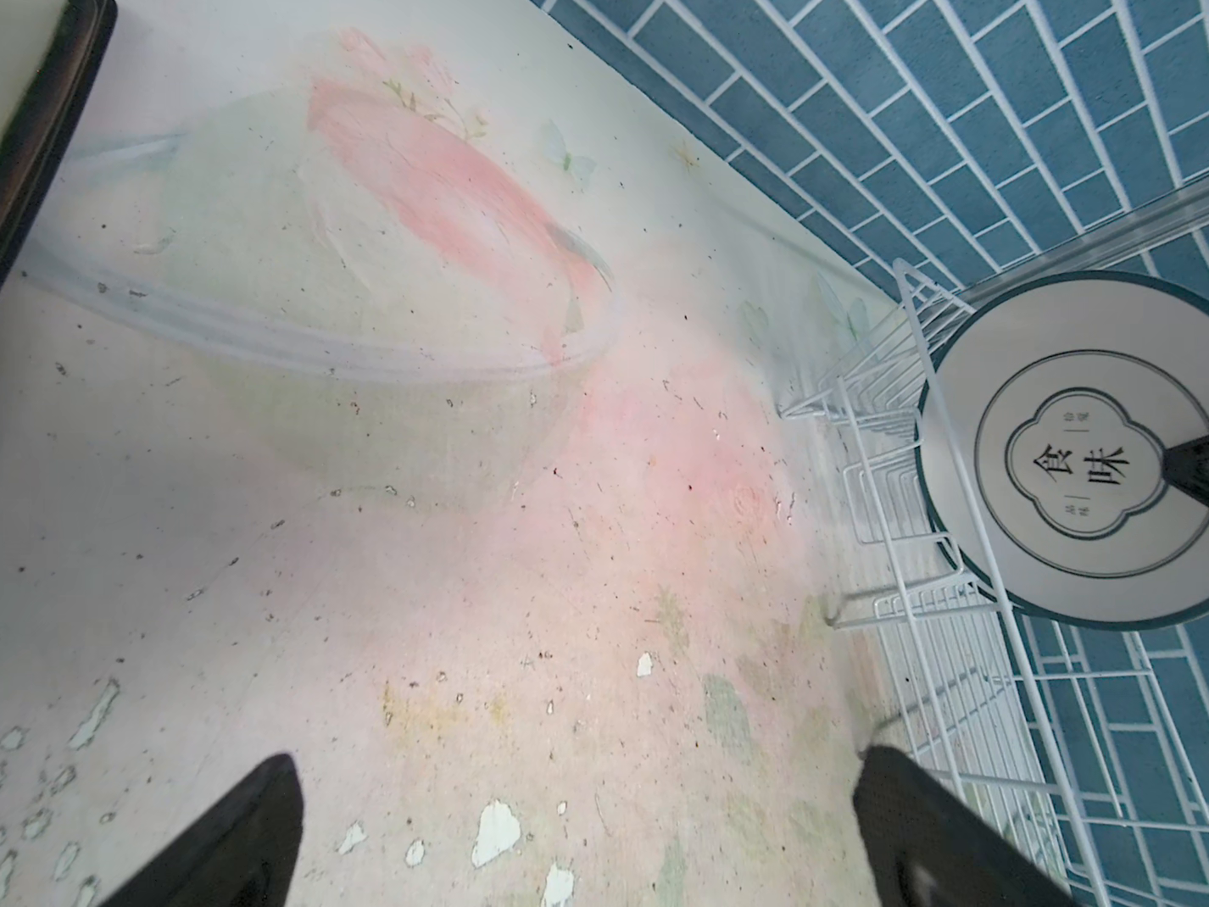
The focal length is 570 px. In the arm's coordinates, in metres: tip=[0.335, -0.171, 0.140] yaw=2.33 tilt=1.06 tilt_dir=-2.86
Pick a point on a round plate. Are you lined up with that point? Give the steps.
Round plate: at (1063, 384)
Going straight down, the gripper lands at: (314, 753)
Offset right in the image ~ 0.318 m
Offset up in the image ~ 0.165 m
Image right, in the arm's axes = (cos(yaw), sin(yaw)) = (cos(2.33), sin(2.33)) = (-0.688, 0.725)
Image up, in the arm's axes = (-sin(yaw), cos(yaw)) = (-0.725, -0.688)
Move = offset right * image right + offset up * image up = 0.318 * (-0.688, 0.725) + 0.165 * (-0.725, -0.688) = (-0.338, 0.117) m
Target = tip + move = (0.335, -0.171) + (-0.338, 0.117) = (-0.003, -0.054) m
Distance to move = sqrt((-0.338)**2 + 0.117**2) = 0.358 m
Lined up (within 0.02 m)? 0.358 >= 0.02, so no
